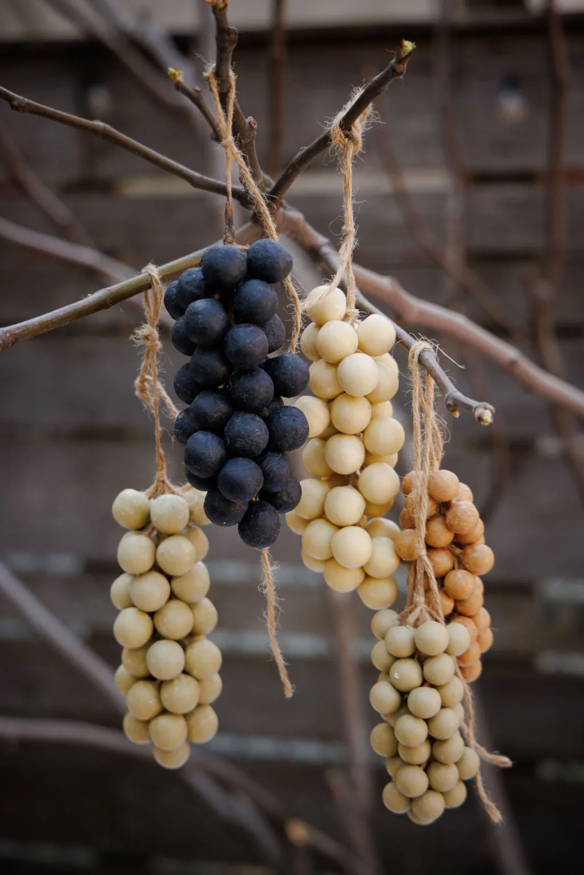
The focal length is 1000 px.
Width of the bunch of dark blue soap balls at (x=238, y=389) please.
Answer: 6.4 centimetres.
Can I get the width of the bunch of cream soap balls at (x=349, y=451)?
Answer: 5.3 centimetres.
Held next to each other, which is bigger, the bunch of cream soap balls at (x=349, y=451) or the bunch of dark blue soap balls at (x=238, y=389)?
Answer: The bunch of cream soap balls.
